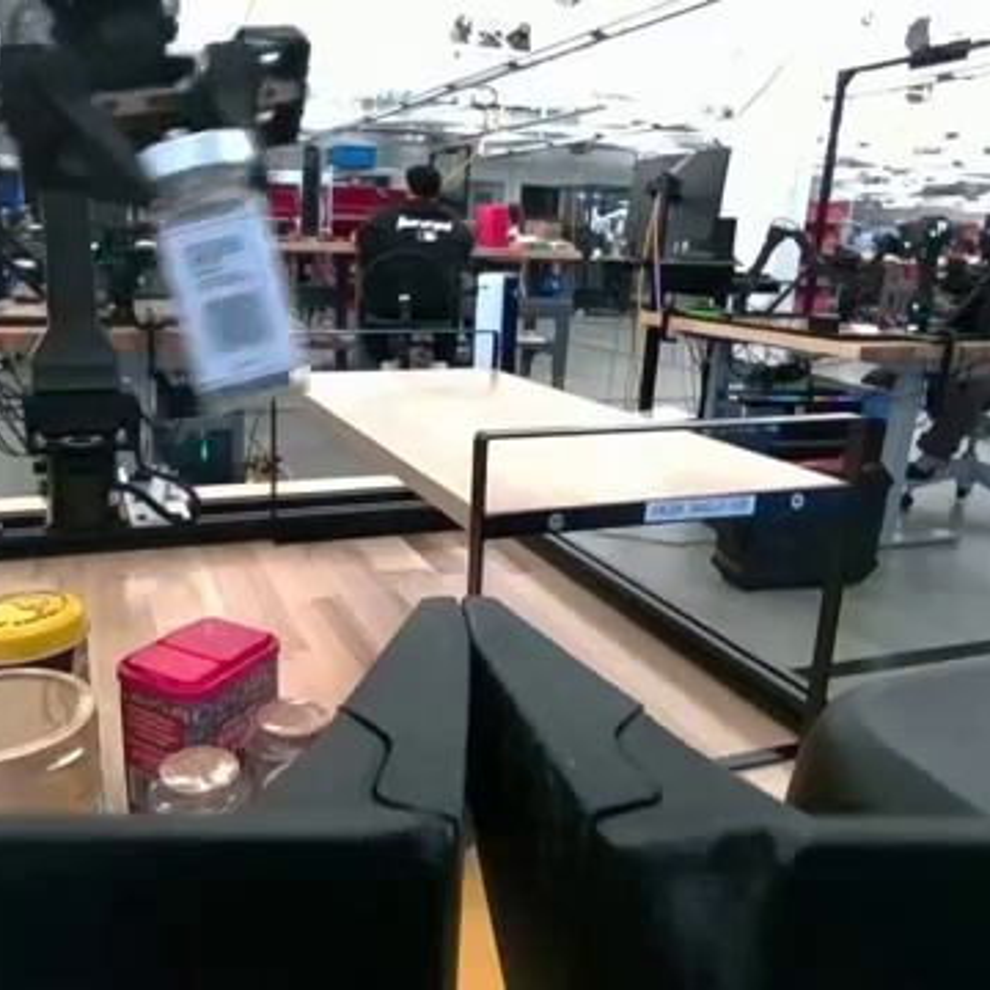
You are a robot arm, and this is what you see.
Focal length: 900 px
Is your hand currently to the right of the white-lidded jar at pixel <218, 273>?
Yes.

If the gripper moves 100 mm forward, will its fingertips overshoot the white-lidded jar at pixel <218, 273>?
No.

